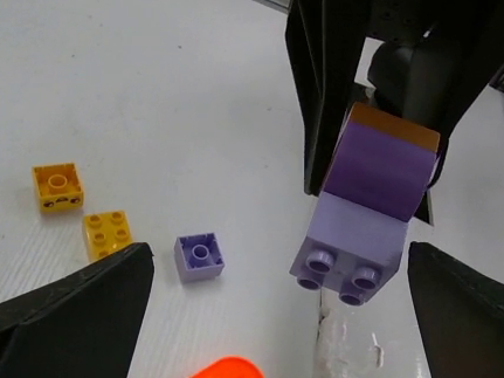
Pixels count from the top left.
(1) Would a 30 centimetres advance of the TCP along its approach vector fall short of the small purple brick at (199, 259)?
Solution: no
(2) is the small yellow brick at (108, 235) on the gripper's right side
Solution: no
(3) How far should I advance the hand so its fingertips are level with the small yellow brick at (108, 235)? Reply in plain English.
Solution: Projected onto the approach axis, the distance from the fingertips to the small yellow brick at (108, 235) comes to 0.119 metres.
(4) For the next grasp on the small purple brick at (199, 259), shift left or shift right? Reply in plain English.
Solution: In the photo, the small purple brick at (199, 259) is found to the left of the gripper.
